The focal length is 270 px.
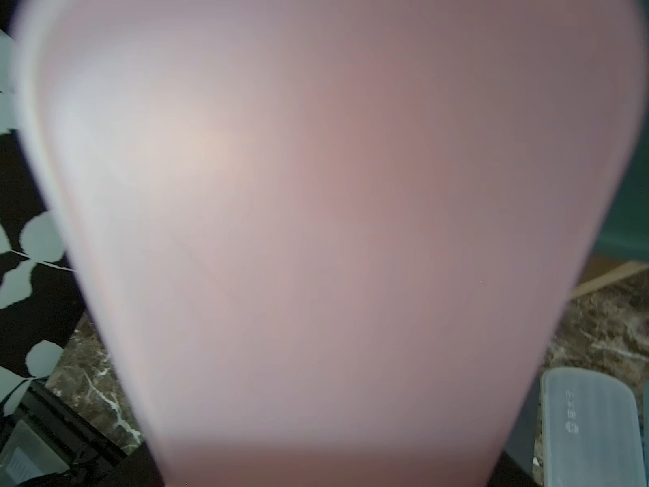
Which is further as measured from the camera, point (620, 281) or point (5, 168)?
point (5, 168)

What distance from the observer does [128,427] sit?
438mm

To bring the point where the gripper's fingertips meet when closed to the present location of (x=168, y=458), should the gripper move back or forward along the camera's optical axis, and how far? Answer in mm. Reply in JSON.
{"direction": "back", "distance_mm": 39}

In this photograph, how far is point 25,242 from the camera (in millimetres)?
479

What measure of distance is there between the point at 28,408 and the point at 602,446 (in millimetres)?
904

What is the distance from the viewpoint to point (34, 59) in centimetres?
6.4

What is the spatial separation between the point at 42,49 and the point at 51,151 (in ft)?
0.077

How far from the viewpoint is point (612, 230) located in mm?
149

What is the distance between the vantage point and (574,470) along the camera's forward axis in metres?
0.284

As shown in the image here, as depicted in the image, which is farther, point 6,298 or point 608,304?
point 6,298

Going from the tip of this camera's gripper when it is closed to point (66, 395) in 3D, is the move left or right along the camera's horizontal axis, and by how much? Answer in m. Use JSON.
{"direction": "left", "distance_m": 0.493}

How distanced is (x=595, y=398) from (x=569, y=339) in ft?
0.191

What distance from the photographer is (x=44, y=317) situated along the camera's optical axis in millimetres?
522

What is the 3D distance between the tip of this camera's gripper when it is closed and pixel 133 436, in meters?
0.520

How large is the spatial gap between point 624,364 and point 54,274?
0.898 meters

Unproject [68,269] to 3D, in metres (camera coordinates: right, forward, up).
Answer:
(-0.527, 0.539, -0.050)

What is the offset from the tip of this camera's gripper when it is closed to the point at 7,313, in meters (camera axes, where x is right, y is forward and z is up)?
(-0.582, 0.382, -0.066)

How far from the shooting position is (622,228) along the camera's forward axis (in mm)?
147

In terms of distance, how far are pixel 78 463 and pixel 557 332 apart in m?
0.743

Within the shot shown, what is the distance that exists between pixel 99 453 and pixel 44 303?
11.53 inches

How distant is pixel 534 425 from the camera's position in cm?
30.1

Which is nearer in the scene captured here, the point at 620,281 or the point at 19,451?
the point at 620,281

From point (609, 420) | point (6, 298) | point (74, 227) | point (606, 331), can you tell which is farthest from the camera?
point (6, 298)

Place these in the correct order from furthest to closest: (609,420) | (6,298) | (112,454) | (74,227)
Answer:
(6,298) > (112,454) > (609,420) > (74,227)

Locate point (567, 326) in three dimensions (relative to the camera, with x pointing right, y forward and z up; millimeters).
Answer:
(288, 333, -92)

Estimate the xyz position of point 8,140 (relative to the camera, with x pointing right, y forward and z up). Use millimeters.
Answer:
(-529, 440, 160)

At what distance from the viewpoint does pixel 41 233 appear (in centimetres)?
49.6
